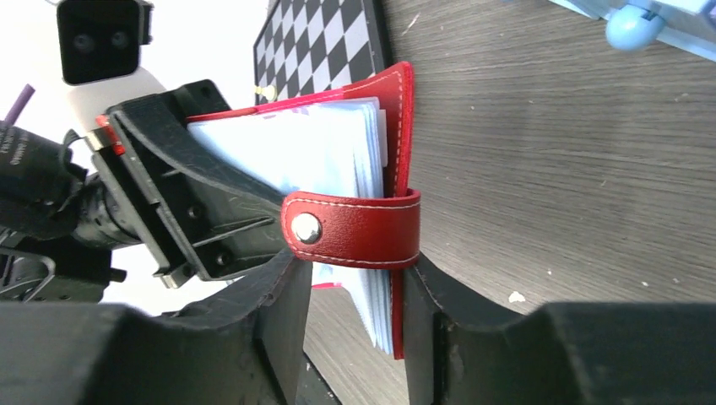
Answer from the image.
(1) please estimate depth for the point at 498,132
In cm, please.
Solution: 23.9 cm
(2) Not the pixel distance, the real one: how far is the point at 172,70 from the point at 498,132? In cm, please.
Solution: 61.9 cm
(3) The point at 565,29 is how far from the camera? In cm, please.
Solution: 20.5 cm
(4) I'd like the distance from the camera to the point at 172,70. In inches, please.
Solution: 25.4 in
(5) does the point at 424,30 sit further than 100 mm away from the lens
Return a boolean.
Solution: true
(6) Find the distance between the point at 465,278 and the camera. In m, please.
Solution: 0.254 m
